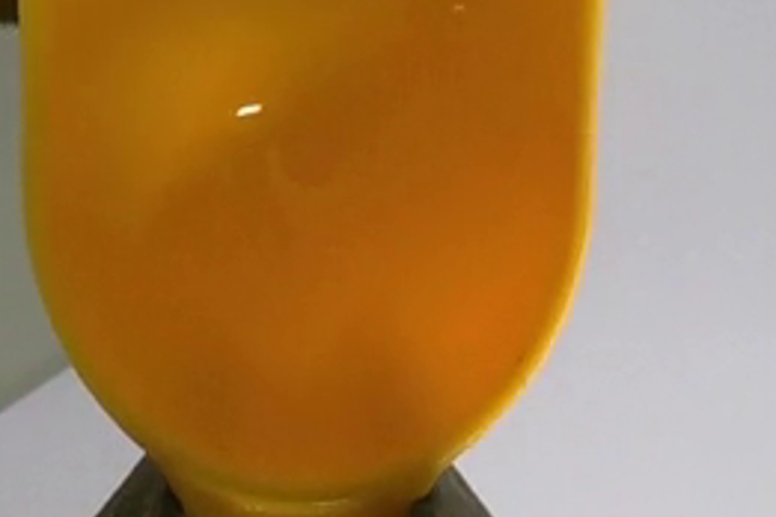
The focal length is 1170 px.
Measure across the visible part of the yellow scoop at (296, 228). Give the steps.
Actual size ~ 5.0 cm
Endpoints: (31, 228), (584, 228)
Size in the image = 584 - 31 = 553 px
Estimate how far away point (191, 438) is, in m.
0.104
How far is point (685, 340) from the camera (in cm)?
55.6
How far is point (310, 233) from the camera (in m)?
0.100
